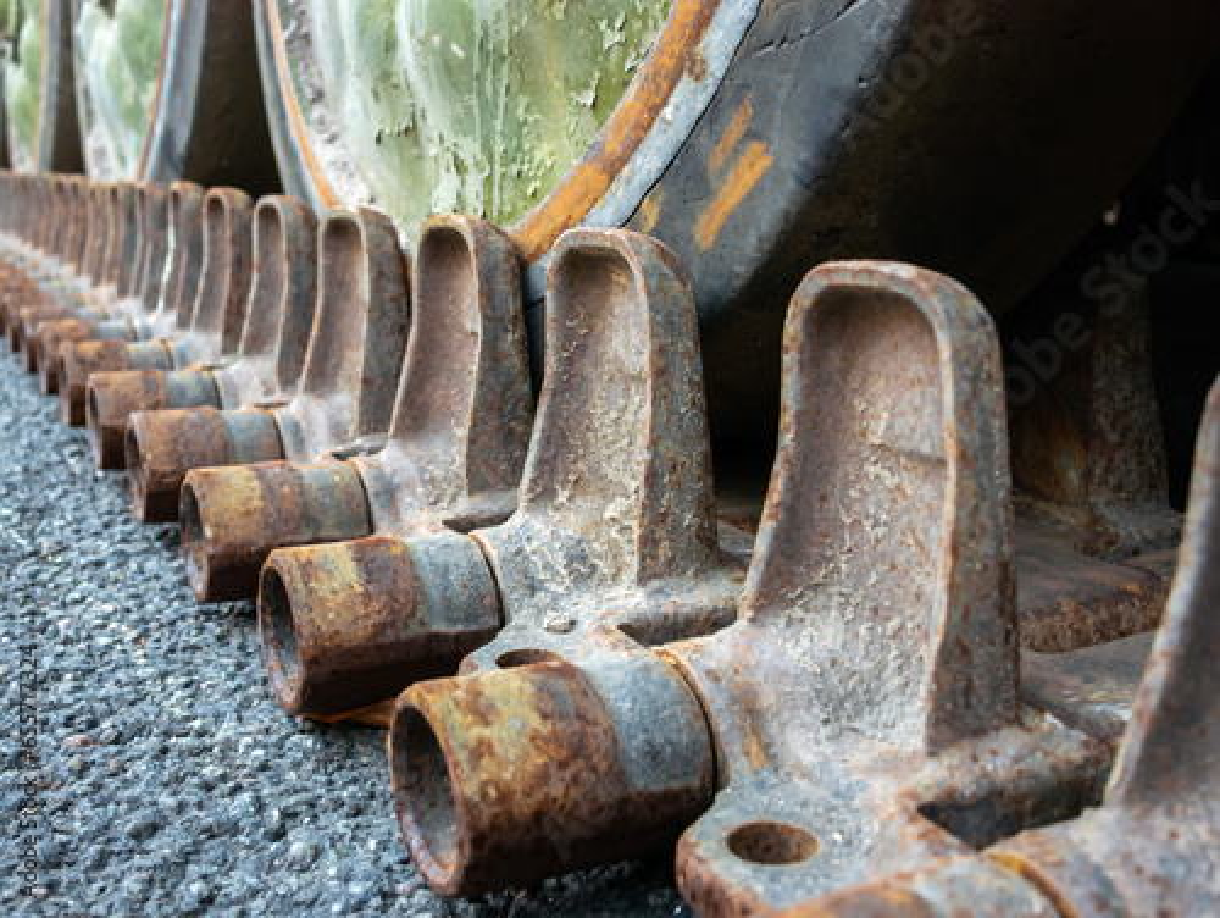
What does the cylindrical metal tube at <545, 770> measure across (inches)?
That'd be about 2.0 inches.
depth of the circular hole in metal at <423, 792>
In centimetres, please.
Looks like 49.8 centimetres.
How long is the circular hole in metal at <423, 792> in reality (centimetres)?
Maybe 4.0 centimetres.
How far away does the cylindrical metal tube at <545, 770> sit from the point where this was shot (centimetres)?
I'd estimate 47.0 centimetres.
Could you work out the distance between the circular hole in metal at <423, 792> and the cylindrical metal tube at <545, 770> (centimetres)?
~4.2 centimetres
